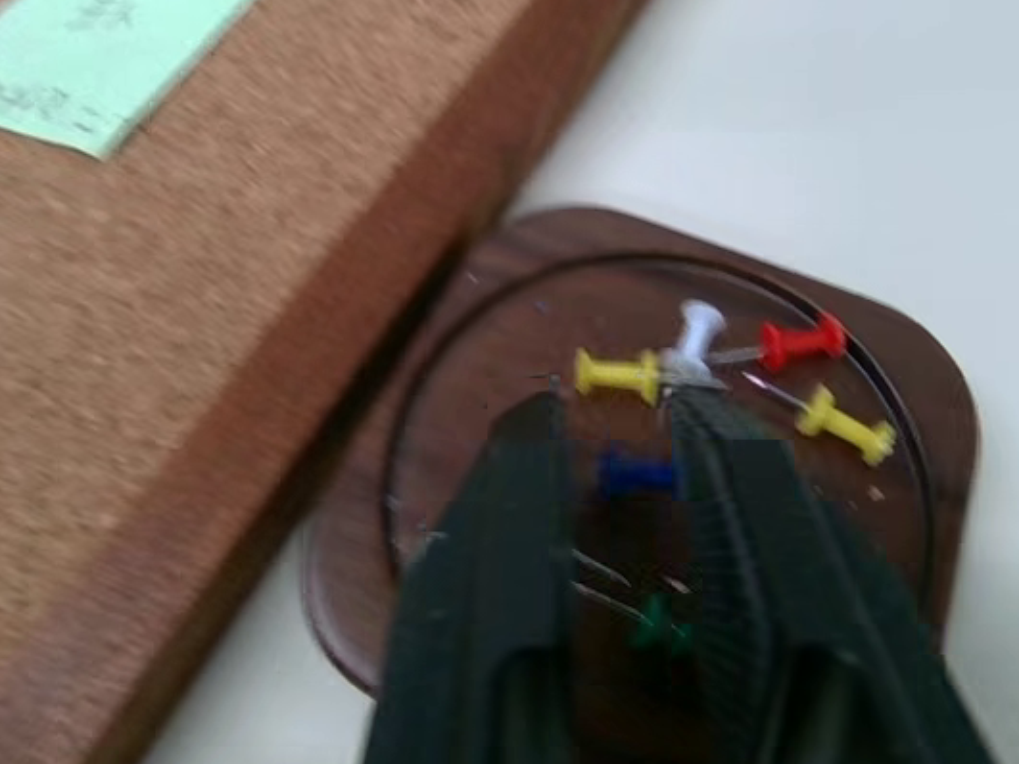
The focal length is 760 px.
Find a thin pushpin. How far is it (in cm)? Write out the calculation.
Position in the image: (820, 415)
Edges: (746, 372), (890, 453)
Apparent size = sqrt((890 - 746)^2 + (453 - 372)^2) = 165 px
Real size: about 2.5 cm
Distance = focal length * real size / apparent size = 760 * 2.5 / 165 = 11.5 cm
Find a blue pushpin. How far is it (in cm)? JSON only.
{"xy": [622, 473], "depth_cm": 11.5}
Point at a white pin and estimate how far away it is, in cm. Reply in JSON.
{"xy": [705, 319], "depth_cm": 12.7}
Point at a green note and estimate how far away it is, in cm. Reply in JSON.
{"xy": [81, 54], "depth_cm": 16.0}
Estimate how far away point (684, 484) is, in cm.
8.2
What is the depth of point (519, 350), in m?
0.12
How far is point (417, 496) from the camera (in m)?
0.11
